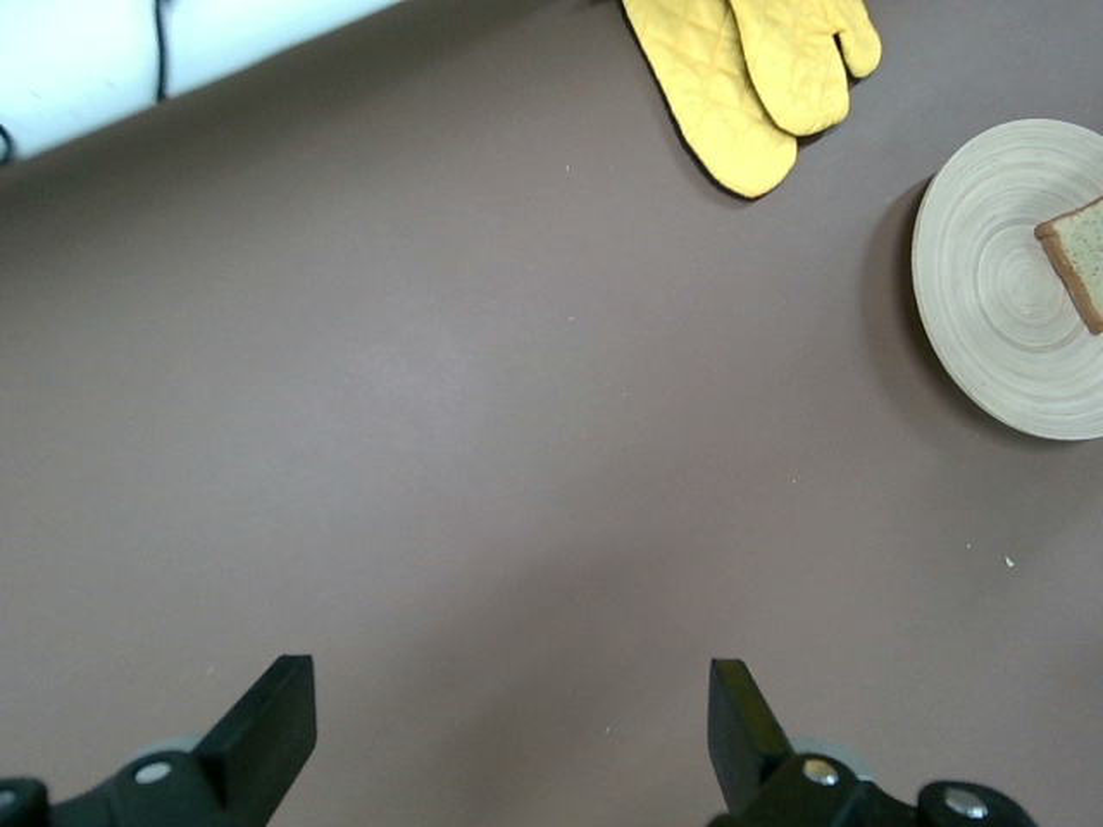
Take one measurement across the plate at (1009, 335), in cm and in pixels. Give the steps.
True size ≈ 27.5 cm
Edges: (1007, 124), (1007, 422)
Apparent size = 422 - 124 = 298 px
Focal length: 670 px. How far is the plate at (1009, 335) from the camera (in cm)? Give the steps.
Distance from the camera = focal length × true size / apparent size = 670 × 27.5 / 298 = 61.8 cm
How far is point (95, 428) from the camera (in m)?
0.47
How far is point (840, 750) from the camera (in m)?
0.55
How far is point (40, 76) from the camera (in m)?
0.39
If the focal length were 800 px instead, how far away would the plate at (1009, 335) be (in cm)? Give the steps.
Distance from the camera = focal length × true size / apparent size = 800 × 27.5 / 298 = 73.8 cm
